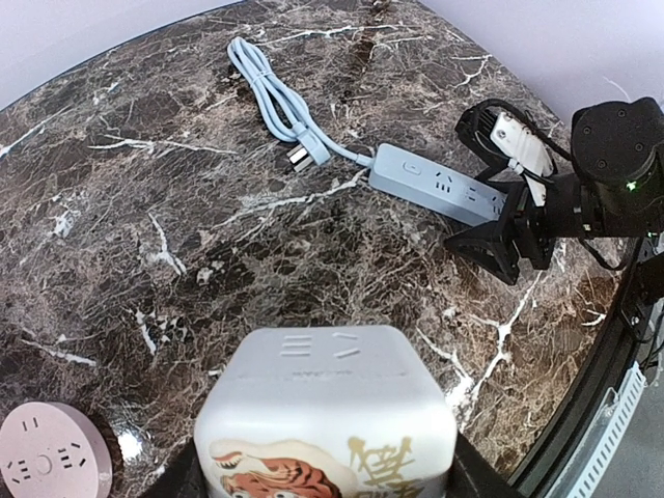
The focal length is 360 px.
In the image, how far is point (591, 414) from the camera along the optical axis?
299 millimetres

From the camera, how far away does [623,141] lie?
0.504 feet

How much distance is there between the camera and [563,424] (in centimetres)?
29.0

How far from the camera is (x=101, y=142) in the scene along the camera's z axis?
32.5 cm

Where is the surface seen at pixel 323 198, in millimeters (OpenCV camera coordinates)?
(0, -50, 344)

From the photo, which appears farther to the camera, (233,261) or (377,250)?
(377,250)

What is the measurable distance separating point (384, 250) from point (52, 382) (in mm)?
327

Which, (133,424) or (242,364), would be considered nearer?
(242,364)

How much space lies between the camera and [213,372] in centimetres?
26.3

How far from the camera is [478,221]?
1.141ft

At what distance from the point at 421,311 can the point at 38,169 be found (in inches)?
16.89

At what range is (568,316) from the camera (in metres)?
0.343

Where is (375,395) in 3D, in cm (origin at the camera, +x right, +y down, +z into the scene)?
(1.1, 3.0, 6.9)

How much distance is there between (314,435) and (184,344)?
23.6 cm

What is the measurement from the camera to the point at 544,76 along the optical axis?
1.765ft

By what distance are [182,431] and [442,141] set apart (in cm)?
41.3
